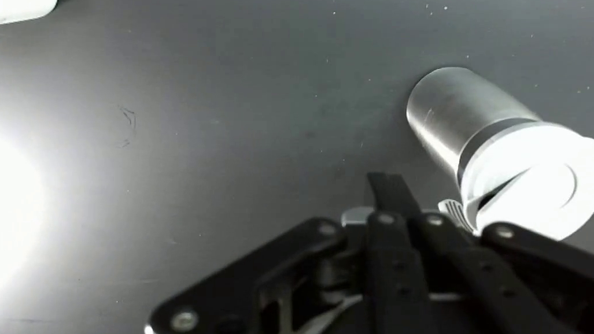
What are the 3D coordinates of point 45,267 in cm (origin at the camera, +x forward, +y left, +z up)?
(63.6, 36.7, -14.7)

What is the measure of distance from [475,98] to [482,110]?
3.0 cm

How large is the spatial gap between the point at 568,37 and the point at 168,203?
20.66 inches

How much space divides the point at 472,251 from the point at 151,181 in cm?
52.0

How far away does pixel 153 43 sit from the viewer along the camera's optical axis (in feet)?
1.642

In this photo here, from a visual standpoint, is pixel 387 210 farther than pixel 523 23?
No

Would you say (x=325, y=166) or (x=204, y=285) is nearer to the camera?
(x=204, y=285)

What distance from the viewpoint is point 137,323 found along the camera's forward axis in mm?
660

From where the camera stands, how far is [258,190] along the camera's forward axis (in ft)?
1.834

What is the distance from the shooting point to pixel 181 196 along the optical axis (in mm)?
572

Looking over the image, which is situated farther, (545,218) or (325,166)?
(325,166)

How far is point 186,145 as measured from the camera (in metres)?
0.545

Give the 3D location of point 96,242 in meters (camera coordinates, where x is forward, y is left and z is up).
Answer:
(0.613, 0.282, -0.107)

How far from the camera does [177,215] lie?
584mm

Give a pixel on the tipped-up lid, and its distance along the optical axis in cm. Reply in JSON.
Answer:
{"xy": [534, 194], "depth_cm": 26.9}

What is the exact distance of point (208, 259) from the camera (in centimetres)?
60.6

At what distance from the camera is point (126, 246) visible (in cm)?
61.0

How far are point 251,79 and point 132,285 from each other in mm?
360
